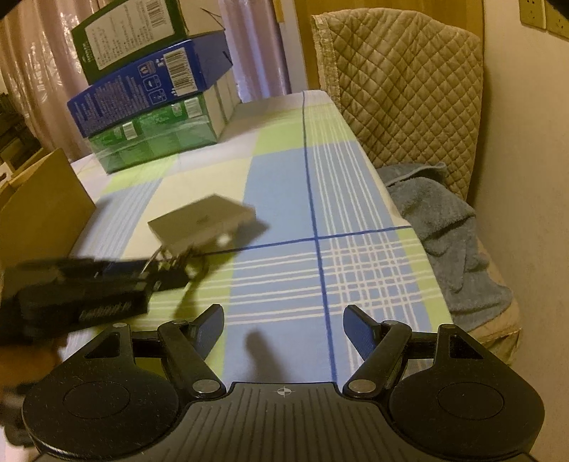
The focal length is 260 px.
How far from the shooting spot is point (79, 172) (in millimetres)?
528

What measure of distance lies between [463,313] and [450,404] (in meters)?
0.513

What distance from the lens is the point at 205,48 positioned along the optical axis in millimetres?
326

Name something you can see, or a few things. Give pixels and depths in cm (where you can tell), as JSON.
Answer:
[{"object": "checked tablecloth", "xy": [356, 213], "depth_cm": 25.0}, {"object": "stacked cartons", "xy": [149, 99], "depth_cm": 34.4}, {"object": "open cardboard box", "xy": [42, 213]}]

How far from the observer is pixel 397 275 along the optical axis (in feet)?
0.641

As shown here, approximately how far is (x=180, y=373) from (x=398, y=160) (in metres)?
0.647

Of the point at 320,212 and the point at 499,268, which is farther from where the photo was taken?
the point at 499,268

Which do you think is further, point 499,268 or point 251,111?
point 499,268

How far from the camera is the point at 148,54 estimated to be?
0.288 meters

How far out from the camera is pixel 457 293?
0.458m

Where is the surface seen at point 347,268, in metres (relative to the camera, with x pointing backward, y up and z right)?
(-0.211, -0.018, 0.052)

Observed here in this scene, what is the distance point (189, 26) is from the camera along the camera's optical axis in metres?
0.273

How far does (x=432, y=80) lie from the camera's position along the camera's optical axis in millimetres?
443

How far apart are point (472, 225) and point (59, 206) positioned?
77.6cm

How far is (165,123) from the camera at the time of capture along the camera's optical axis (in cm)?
37.9

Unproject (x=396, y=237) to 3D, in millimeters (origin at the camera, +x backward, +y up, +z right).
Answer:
(-221, 7, 100)

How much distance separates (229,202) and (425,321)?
204 millimetres

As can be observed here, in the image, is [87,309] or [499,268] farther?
[499,268]
